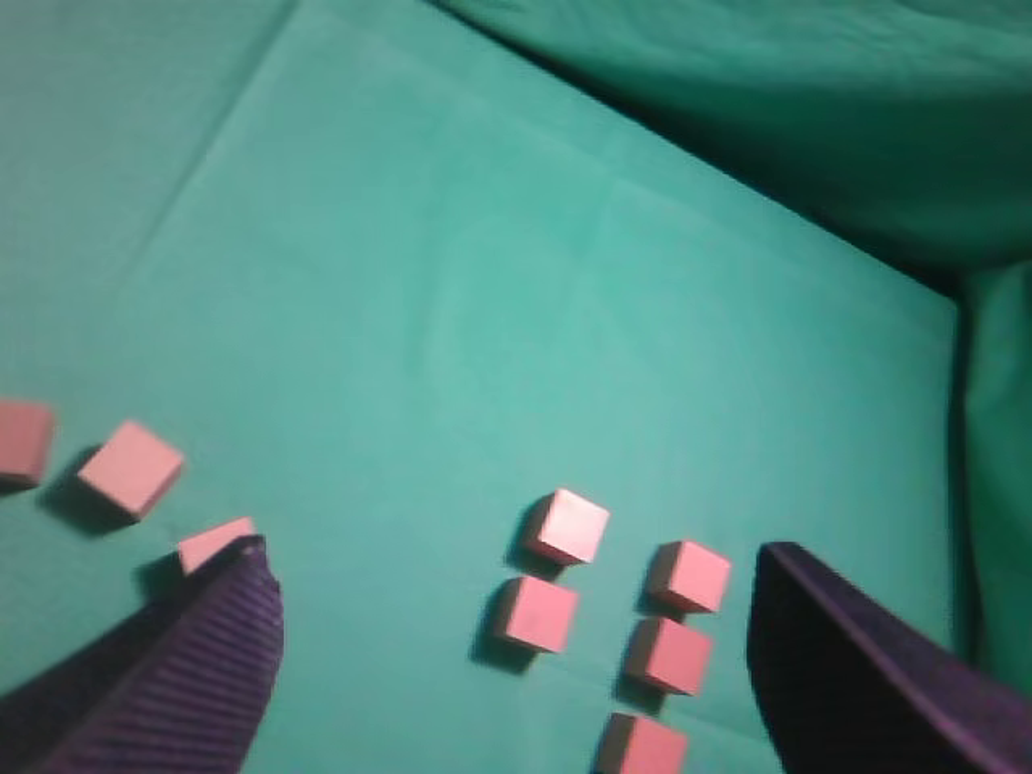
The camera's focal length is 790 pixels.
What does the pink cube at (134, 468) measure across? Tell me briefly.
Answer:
Around 1.3 inches, I'd say.
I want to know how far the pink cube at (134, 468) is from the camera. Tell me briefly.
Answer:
I'd say 13.8 inches.
